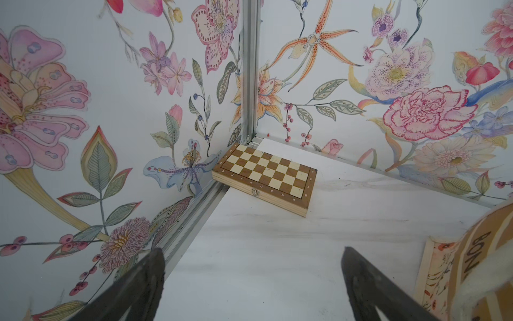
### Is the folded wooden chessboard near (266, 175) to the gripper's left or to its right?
right

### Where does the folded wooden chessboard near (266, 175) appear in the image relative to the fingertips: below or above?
above

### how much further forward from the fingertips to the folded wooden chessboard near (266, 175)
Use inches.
12.2

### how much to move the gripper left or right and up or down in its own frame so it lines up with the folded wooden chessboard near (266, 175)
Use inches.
right 1.2, down 5.9

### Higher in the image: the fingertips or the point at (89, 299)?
the fingertips

